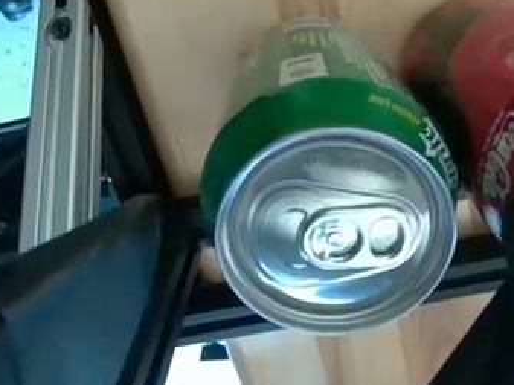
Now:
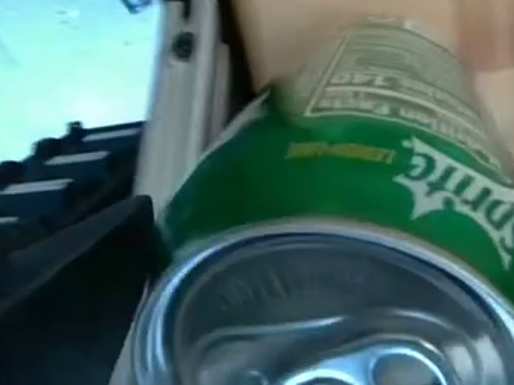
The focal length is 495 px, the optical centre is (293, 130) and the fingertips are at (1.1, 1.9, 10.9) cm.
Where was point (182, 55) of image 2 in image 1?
[60, 36]
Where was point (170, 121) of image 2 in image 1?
[51, 95]
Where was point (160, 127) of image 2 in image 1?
[42, 102]
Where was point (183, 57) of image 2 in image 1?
[62, 37]
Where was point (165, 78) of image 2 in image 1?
[46, 56]
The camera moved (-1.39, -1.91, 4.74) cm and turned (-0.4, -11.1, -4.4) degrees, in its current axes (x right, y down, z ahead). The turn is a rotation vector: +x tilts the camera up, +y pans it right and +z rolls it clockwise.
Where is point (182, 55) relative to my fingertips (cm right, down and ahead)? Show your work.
In image 1: (60, 36)
Lens distortion: small
With the camera's turn undone = (60, 36) rotated by (0.4, 11.1, 4.4) degrees = (176, 26)
Parallax in y = 26 − 55 = -29 px
Pixels from centre = 26 − 130 = -104 px
Depth = (focal length × move down − pixels from centre × move ahead) / parallax = (495 × (-1.91) − (-104) × 4.74) / (-29) = (-945.45 − (-492.96)) / (-29) = -452.49 / (-29) = 15.6 cm
Right of the camera = (x − centre x) × depth / focal length = (182 − 293) × 15.6 / 495 = -3.5 cm
Down from the camera = (y − centre y) × depth / focal length = (55 − 130) × 15.6 / 495 = -2.4 cm
Offset = (right, down, depth) − fingertips = (-3.5, -2.4, 15.6) − (1.1, 1.9, 10.9) = (-4.6, -4.3, 4.7) cm
Between the fingers? no
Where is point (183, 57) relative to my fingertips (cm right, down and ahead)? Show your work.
In image 1: (62, 37)
Lens distortion: small
With the camera's turn undone = (62, 37) rotated by (0.4, 11.1, 4.4) degrees = (177, 27)
Parallax in y = 27 − 57 = -30 px
Pixels from centre = 27 − 130 = -103 px
Depth = (focal length × move down − pixels from centre × move ahead) / parallax = (495 × (-1.91) − (-103) × 4.74) / (-30) = (-945.45 − (-488.22)) / (-30) = -457.23 / (-30) = 15.2 cm
Right of the camera = (x − centre x) × depth / focal length = (183 − 293) × 15.2 / 495 = -3.4 cm
Down from the camera = (y − centre y) × depth / focal length = (57 − 130) × 15.2 / 495 = -2.2 cm
Offset = (right, down, depth) − fingertips = (-3.4, -2.2, 15.2) − (1.1, 1.9, 10.9) = (-4.5, -4.1, 4.3) cm
Between the fingers? no
